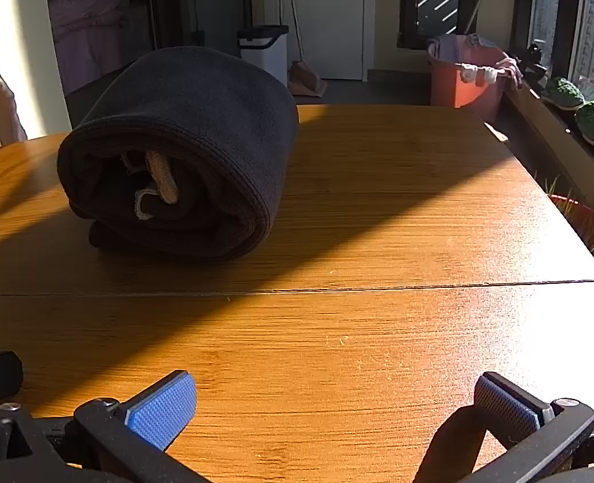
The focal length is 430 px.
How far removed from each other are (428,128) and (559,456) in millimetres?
331

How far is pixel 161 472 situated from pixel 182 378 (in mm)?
52

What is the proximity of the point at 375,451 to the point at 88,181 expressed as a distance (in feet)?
0.573

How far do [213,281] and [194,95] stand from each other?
3.59 inches

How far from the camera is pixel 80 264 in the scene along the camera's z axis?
22.2cm

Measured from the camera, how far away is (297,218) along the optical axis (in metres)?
0.245

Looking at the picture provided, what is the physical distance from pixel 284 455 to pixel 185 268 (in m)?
0.115

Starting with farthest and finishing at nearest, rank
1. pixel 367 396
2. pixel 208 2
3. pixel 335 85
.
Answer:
pixel 335 85, pixel 208 2, pixel 367 396

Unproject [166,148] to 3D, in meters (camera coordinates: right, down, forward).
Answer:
(-0.056, -0.040, 0.172)

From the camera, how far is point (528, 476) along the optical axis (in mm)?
56

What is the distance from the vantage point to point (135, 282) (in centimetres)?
20.7

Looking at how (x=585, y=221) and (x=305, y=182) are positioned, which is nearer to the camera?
(x=305, y=182)

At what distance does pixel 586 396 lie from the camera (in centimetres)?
13.2

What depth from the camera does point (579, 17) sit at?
125.2 centimetres

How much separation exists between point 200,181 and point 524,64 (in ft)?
7.077

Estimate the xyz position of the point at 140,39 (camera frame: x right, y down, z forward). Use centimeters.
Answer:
(-88.2, -113.0, 206.4)

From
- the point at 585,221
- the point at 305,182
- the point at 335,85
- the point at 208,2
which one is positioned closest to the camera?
the point at 305,182

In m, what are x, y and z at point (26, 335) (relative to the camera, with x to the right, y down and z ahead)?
(-0.138, 0.043, 0.179)

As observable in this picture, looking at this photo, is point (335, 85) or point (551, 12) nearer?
point (551, 12)

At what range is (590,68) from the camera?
1262mm

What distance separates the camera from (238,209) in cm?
18.5

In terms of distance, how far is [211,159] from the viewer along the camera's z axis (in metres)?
0.172

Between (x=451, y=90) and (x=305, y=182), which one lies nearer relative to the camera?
(x=305, y=182)
